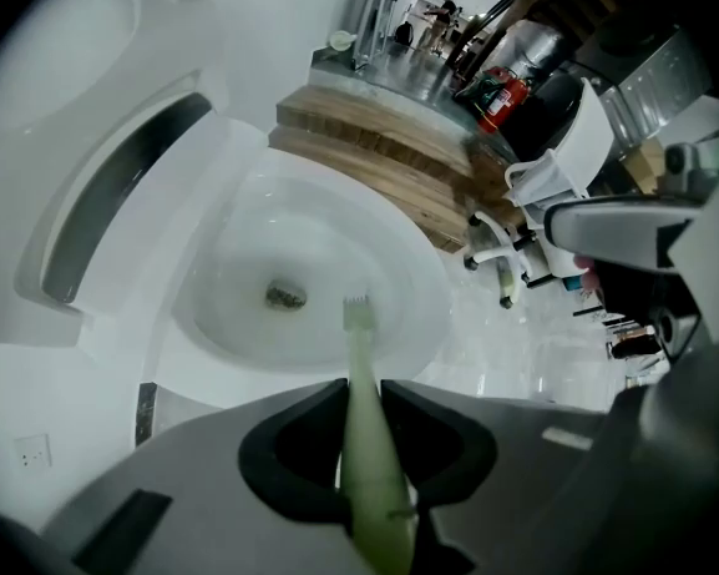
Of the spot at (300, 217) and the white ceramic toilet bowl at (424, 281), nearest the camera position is the white ceramic toilet bowl at (424, 281).
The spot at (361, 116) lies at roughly 28.2 inches from the camera.
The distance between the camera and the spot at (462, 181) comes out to 32.5 inches.
